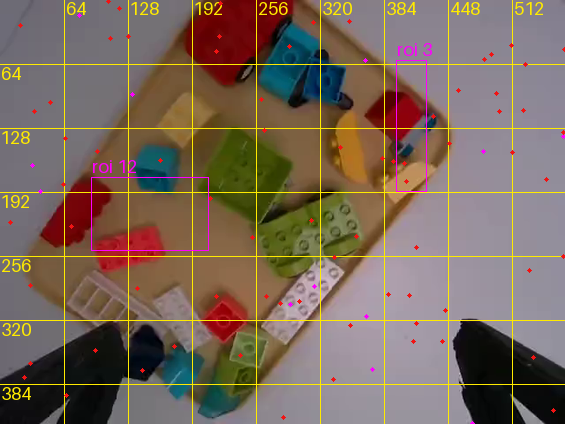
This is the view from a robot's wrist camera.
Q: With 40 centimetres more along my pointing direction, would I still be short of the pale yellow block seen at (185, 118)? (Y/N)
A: N
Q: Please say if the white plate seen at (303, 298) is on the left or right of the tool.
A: Right
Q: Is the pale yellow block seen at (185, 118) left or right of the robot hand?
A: Left
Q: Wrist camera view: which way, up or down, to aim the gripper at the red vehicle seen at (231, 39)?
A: Up
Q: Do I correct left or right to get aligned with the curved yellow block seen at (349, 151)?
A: Right
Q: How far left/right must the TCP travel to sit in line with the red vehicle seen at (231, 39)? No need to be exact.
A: Left 5 centimetres
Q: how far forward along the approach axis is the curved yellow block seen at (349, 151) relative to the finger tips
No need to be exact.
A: 23 centimetres
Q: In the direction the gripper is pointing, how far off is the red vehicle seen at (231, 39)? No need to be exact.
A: 26 centimetres
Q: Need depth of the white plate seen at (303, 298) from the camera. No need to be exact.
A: 34 centimetres
